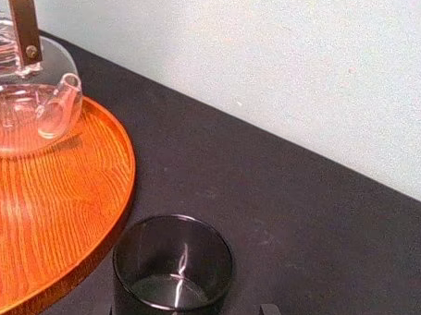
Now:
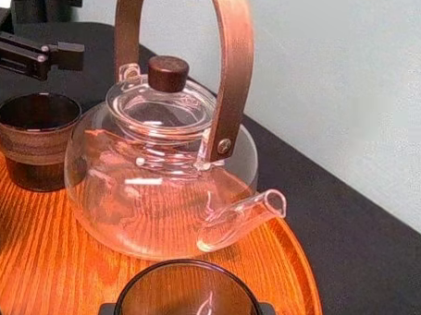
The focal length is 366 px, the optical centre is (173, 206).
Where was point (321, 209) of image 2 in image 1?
[148, 107]
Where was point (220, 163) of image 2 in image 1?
[37, 67]
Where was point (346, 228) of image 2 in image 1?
[166, 116]
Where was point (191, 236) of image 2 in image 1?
[34, 129]
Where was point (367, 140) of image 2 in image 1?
[174, 50]
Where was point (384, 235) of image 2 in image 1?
[194, 115]
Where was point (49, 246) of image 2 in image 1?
out of view
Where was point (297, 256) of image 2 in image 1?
[121, 133]
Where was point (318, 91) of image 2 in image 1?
[134, 18]
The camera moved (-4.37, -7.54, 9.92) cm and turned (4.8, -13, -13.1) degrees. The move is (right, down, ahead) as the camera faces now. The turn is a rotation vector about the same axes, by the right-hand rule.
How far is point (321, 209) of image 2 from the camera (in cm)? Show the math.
Match in image 1: (148, 107)
Lens distortion: small
Corrected for the turn = (148, 107) rotated by (-4.8, 13, 13.1) degrees = (250, 144)
Disparity in x = 250 - 321 = -71 px
Pixels from centre = 250 - 173 = 77 px
Depth = (focal length * move right - pixels from centre * move ahead) / disparity = (366 * (-4.37) - 77 * 9.92) / (-71) = (-1599.42 - 763.84) / (-71) = -2363.26 / (-71) = 33.3 cm
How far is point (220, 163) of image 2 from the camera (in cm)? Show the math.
Match in image 1: (37, 67)
Lens distortion: small
Corrected for the turn = (37, 67) rotated by (-4.8, 13, 13.1) degrees = (156, 90)
Disparity in y = 90 - 163 = -73 px
Pixels from centre = 90 - 206 = -116 px
Depth = (focal length * move down - pixels from centre * move ahead) / disparity = (366 * (-7.54) - (-116) * 9.92) / (-73) = (-2759.64 - (-1150.72)) / (-73) = -1608.92 / (-73) = 22.0 cm
